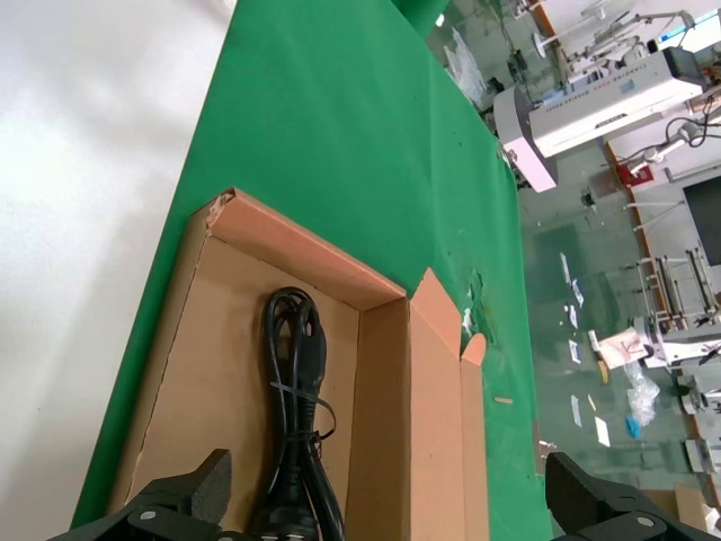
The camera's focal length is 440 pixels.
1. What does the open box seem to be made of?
Brown cardboard
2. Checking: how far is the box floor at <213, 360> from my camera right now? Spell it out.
Twenty-seven centimetres
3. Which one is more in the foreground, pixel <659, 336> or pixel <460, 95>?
Pixel <460, 95>
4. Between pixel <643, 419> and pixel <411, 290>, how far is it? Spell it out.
Four hundred fifty-five centimetres
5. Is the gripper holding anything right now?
No, its black fingers are wide apart with nothing held between them.
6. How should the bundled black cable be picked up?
Grip it around the tied middle of the bundle and lift it straight up so it doesn't catch on the sides.
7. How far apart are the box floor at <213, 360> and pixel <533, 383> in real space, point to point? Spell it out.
Fifty-three centimetres
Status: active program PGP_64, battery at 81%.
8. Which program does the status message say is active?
The active program is PGP_64.
